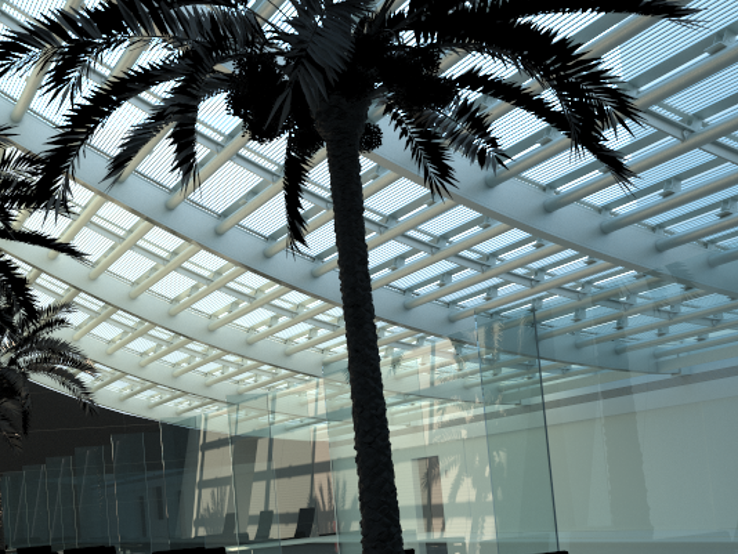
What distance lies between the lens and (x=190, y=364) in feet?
103

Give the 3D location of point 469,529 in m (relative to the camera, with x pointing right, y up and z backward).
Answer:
(0.83, -2.10, -9.87)

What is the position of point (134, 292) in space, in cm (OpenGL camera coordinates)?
(-508, -35, -2610)

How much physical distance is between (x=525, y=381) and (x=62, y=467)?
17.0 metres

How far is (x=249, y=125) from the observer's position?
9.41 m

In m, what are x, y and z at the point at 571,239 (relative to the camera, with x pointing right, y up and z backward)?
(2.79, 0.49, -16.84)

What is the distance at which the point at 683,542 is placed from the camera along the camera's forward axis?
750cm

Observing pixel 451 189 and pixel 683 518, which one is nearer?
pixel 683 518

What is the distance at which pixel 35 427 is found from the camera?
37.4 m

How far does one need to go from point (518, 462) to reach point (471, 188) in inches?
315

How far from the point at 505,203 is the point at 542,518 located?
8.27 metres

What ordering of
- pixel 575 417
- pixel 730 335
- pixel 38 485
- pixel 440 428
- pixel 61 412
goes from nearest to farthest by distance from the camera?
1. pixel 730 335
2. pixel 575 417
3. pixel 440 428
4. pixel 38 485
5. pixel 61 412

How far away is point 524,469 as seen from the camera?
8729mm

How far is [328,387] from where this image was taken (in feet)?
37.1

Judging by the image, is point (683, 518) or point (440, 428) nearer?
point (683, 518)

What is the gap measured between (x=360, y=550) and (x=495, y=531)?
201 centimetres

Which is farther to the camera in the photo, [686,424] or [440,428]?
[440,428]

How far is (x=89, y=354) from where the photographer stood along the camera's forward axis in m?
32.0

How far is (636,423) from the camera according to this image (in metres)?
7.94

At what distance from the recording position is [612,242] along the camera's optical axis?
56.2 ft

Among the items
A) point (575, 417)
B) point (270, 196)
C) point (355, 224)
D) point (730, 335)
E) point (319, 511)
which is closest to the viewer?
point (730, 335)

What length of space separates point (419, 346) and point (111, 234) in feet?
46.4

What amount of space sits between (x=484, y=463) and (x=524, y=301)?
42.2 feet
